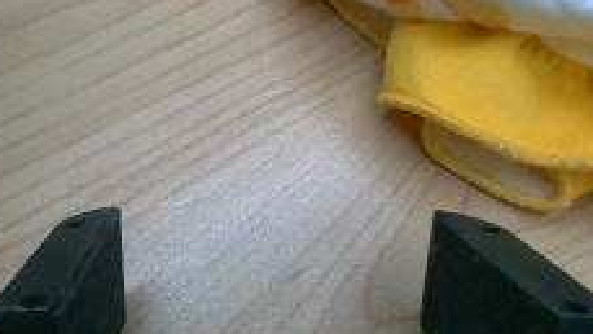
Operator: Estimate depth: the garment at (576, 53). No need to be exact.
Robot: I'd say 5 inches.
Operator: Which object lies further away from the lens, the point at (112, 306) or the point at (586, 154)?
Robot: The point at (586, 154).
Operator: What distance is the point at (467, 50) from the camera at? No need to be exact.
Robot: About 5 inches.
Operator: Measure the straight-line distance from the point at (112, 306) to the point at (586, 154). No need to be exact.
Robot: They're about 4 inches apart.
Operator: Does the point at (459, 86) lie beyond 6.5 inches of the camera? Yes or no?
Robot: No
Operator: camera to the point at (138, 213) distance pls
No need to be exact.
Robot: Depth: 5 inches.
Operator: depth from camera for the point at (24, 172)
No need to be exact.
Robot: It's about 5 inches away.
